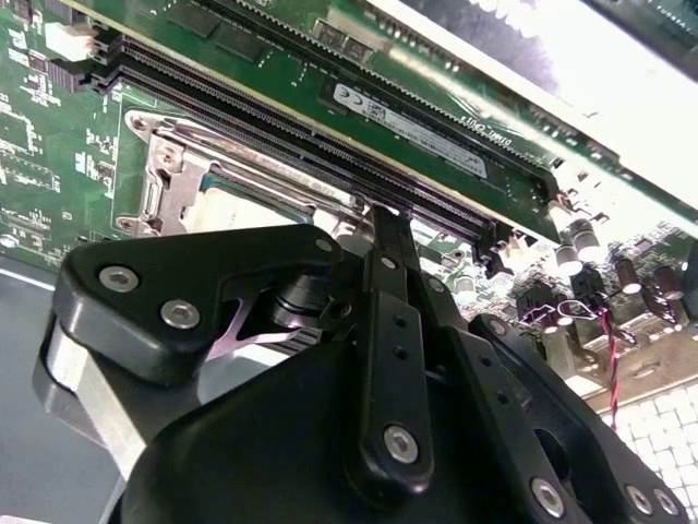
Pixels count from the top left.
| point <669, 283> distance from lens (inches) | 6 |
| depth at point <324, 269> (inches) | 4 |
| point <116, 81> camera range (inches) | 5 |
